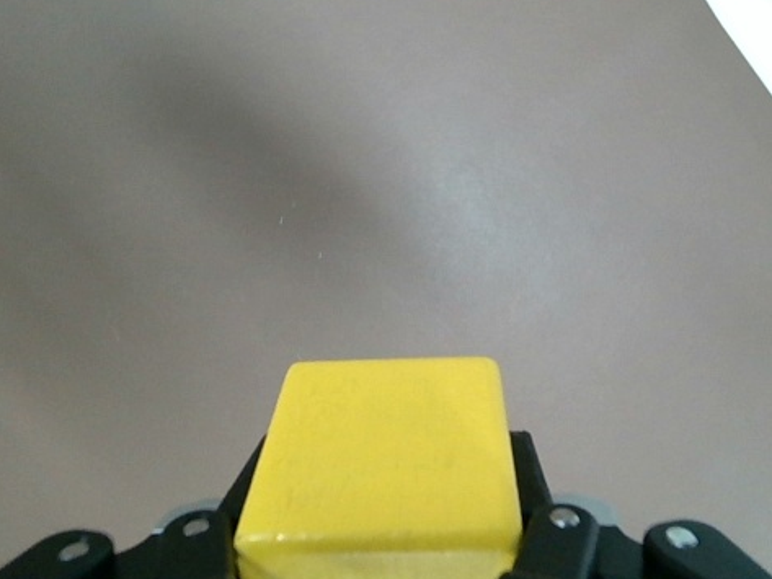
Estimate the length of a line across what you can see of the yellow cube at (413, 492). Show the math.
True span ≈ 5.2 cm
Edge pixels: (248, 492), (516, 492)
Apparent span = 516 - 248 = 268 px
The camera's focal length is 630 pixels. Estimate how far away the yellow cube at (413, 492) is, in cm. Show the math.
Depth = focal length × true span / apparent span = 630 × 5.2 / 268 = 12.2 cm
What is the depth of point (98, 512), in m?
0.481
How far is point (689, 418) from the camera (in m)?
0.515
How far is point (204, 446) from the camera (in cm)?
48.2
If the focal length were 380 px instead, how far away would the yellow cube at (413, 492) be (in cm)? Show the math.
Depth = focal length × true span / apparent span = 380 × 5.2 / 268 = 7.4 cm
